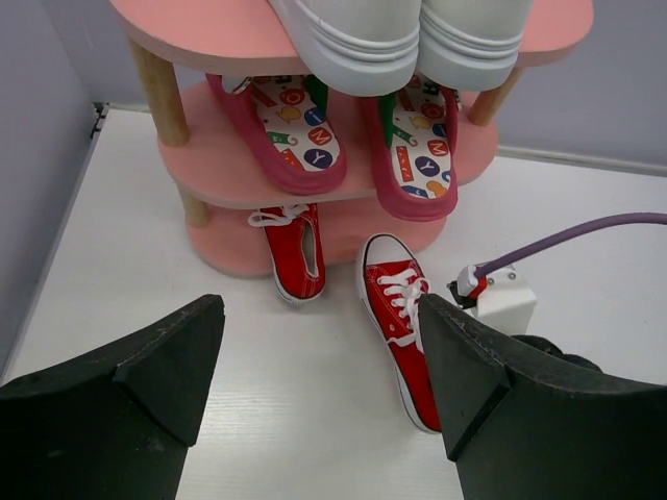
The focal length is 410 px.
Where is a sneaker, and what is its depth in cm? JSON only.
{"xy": [357, 44], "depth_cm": 22.9}
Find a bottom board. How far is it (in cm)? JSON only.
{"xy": [230, 245], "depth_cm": 55.7}
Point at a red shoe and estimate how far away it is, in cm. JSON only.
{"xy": [392, 283], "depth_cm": 48.5}
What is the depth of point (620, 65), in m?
0.612
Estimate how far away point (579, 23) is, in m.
0.330
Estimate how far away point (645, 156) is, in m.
0.796
